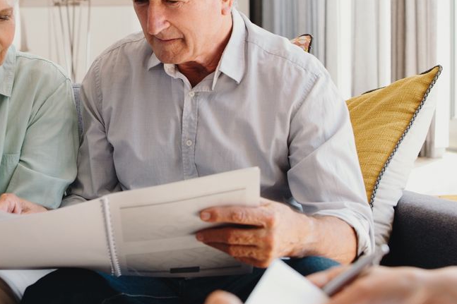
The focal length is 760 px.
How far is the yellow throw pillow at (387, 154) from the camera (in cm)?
168.5
